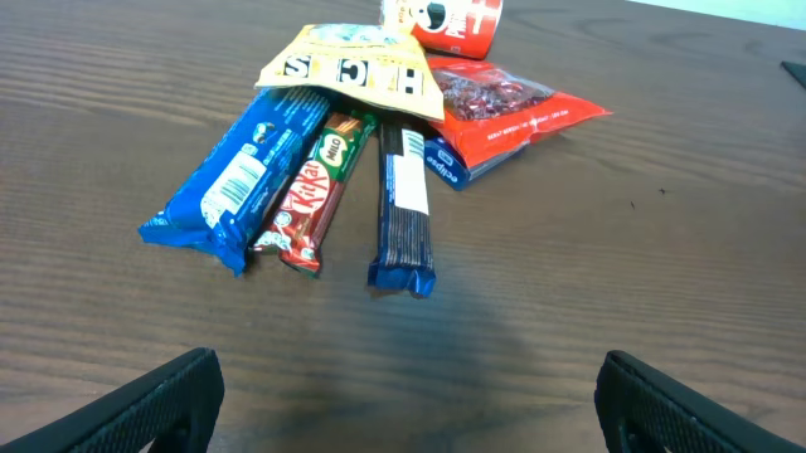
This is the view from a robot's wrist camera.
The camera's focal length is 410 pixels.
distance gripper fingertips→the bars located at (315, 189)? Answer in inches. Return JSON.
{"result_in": 6.4}
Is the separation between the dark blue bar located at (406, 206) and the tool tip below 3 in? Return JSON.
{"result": false}
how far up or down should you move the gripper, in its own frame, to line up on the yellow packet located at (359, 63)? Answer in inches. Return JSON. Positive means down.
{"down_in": -2.0}
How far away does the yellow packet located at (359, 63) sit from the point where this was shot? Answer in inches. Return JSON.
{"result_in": 10.3}
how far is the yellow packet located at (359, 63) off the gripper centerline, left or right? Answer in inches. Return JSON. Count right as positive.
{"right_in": -1.2}
